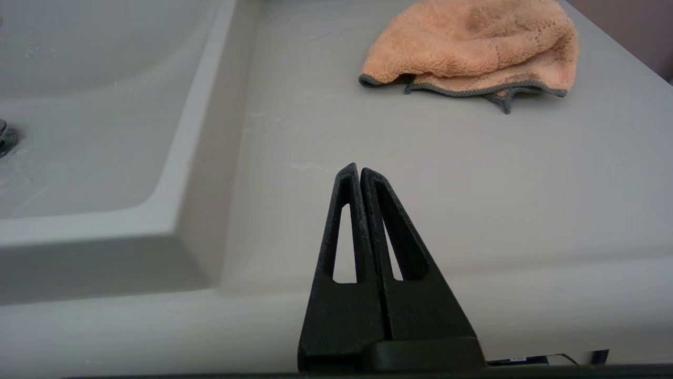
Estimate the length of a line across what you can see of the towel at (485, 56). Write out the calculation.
True size ≈ 16.7 cm
Endpoints: (367, 56), (577, 56)
Size in the image = 577 - 367 = 210 px
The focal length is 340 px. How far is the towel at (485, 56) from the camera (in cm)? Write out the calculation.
Depth = focal length × true size / size in the image = 340 × 16.7 / 210 = 27.0 cm
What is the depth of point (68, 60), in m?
0.388
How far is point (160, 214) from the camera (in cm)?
16.7
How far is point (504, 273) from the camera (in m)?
0.191
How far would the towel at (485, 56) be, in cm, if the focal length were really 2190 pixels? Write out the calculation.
Depth = focal length × true size / size in the image = 2190 × 16.7 / 210 = 174.2 cm
